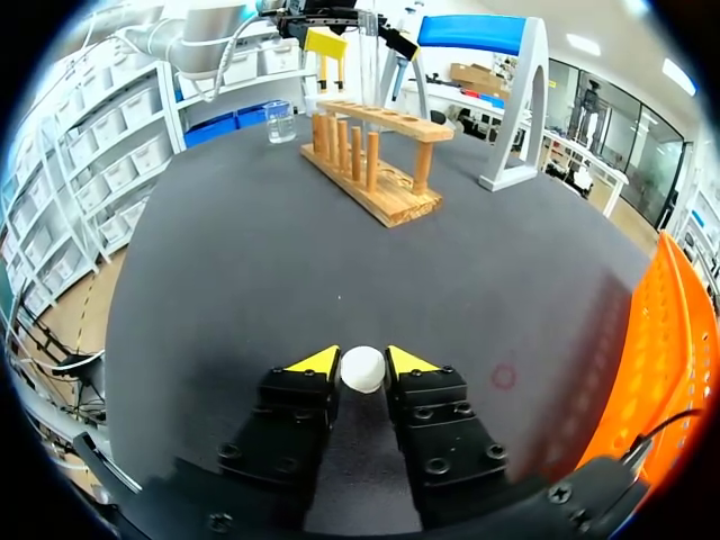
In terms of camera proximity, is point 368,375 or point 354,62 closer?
point 368,375

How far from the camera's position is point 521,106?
0.193 metres

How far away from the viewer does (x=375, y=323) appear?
14.5 cm

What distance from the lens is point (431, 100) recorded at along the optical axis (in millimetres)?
2555

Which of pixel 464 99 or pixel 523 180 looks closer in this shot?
pixel 523 180

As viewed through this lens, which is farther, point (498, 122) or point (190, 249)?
point (498, 122)

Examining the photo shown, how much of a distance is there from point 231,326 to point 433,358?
13.3 cm

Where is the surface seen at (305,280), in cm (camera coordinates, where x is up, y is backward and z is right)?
(-1.3, -16.9, -4.3)

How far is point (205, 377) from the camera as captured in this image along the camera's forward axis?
0.113 meters

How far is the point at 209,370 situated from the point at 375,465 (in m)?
0.113

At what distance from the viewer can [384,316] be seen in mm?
148

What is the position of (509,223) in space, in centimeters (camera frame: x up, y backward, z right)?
(4.3, -22.0, 15.6)

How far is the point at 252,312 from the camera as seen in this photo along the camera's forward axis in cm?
14.9

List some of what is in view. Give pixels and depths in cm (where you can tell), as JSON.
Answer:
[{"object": "beaker", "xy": [282, 123]}, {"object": "small white stopper", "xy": [362, 369], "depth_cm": 9.3}]

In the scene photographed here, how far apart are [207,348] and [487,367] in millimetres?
180

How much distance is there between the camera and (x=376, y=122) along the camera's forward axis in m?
0.207

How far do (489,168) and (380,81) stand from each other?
29.9 centimetres

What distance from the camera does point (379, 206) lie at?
0.209 m
